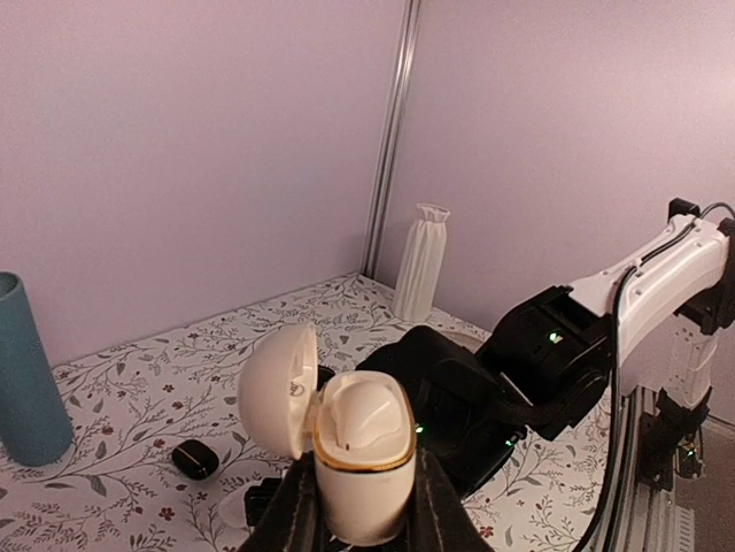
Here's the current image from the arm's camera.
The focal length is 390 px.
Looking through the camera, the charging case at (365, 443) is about 0.070 meters away.
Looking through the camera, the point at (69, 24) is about 0.334 meters away.
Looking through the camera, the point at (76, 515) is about 0.275 meters away.
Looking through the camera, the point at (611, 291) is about 0.246 meters away.
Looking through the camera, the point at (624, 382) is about 0.701 meters away.
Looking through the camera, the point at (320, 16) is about 0.644 meters away.
